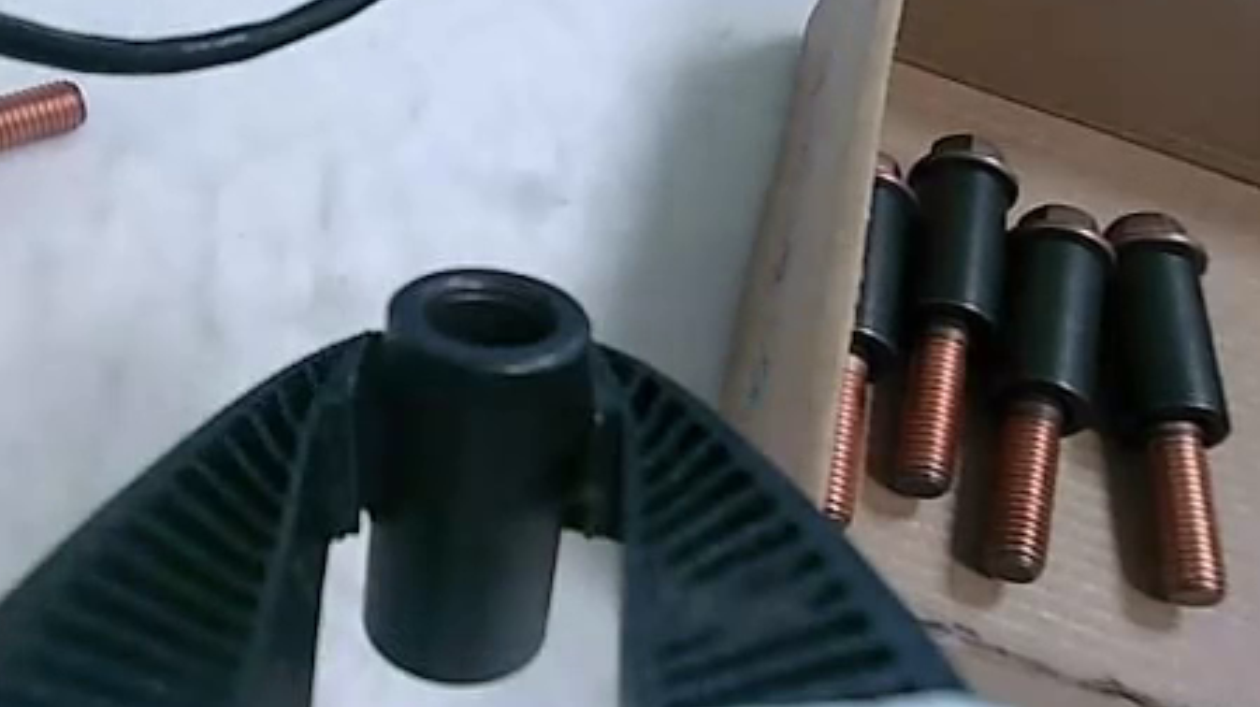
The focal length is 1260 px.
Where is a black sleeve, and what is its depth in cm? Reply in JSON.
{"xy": [472, 495], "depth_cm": 12.2}
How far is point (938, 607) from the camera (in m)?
0.206
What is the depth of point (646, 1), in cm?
28.5
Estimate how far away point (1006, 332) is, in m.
0.229
